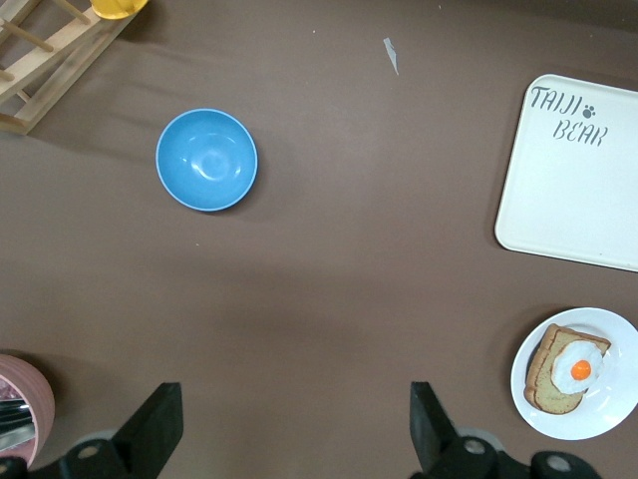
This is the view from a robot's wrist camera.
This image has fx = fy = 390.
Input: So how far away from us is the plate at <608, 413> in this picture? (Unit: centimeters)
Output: 61.6
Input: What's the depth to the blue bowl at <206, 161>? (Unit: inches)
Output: 21.6
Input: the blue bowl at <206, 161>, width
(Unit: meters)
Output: 0.135
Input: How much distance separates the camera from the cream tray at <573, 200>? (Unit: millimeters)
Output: 592
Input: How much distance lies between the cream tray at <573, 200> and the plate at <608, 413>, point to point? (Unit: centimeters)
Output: 34.8
